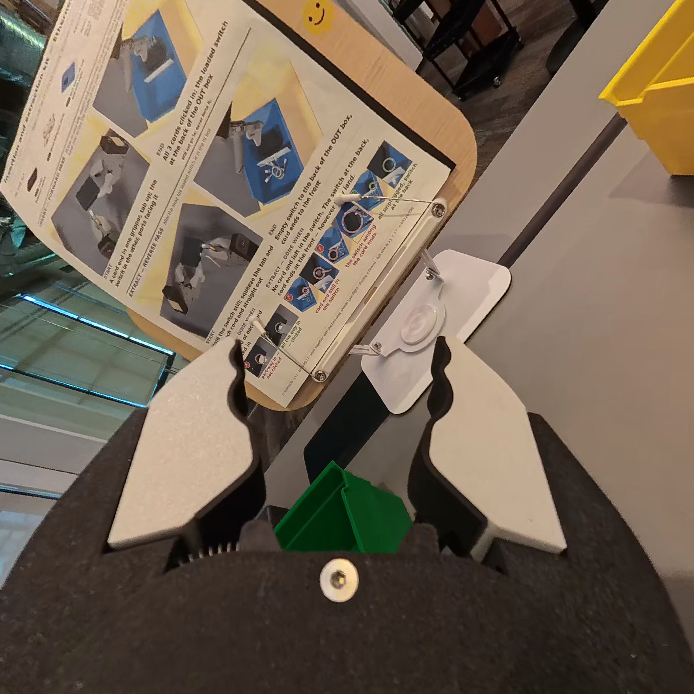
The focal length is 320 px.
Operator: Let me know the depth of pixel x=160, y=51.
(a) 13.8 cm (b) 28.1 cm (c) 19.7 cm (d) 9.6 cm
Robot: (b)
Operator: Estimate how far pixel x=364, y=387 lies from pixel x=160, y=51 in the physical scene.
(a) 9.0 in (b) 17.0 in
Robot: (b)
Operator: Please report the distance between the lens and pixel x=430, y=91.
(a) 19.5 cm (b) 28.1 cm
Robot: (b)
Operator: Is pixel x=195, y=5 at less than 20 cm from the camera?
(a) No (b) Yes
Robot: (a)
